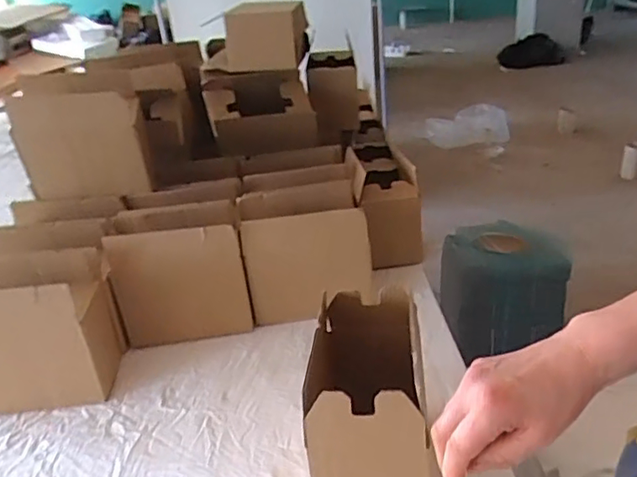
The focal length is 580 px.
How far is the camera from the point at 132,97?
1303 millimetres

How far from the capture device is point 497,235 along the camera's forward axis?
65.44 inches

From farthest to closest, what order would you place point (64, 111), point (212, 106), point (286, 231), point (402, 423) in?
point (212, 106)
point (64, 111)
point (286, 231)
point (402, 423)

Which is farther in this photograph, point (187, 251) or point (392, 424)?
point (187, 251)

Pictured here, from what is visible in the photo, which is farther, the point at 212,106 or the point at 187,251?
the point at 212,106

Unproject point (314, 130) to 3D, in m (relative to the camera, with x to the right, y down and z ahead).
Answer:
(-0.007, -0.246, 1.338)

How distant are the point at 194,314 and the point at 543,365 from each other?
2.660ft

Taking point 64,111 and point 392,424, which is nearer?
point 392,424

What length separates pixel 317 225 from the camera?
1042 mm

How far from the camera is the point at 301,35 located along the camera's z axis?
4.918ft

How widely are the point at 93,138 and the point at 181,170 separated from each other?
0.22 meters

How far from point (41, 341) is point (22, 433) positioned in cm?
15.1

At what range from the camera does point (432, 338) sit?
3.419ft

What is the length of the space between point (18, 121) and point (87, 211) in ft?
0.70

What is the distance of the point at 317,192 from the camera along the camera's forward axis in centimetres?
118.5

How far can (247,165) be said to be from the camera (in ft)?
4.61

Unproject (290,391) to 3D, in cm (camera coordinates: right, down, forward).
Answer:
(-4.5, 25.2, 96.1)

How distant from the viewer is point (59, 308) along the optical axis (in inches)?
36.19

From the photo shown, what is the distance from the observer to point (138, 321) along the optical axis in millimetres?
1106

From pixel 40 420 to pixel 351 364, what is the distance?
1.700 feet

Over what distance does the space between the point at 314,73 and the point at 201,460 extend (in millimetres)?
1050

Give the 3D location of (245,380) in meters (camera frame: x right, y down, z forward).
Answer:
(-0.122, 0.240, 0.995)

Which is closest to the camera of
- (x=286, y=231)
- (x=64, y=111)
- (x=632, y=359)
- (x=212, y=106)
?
(x=632, y=359)
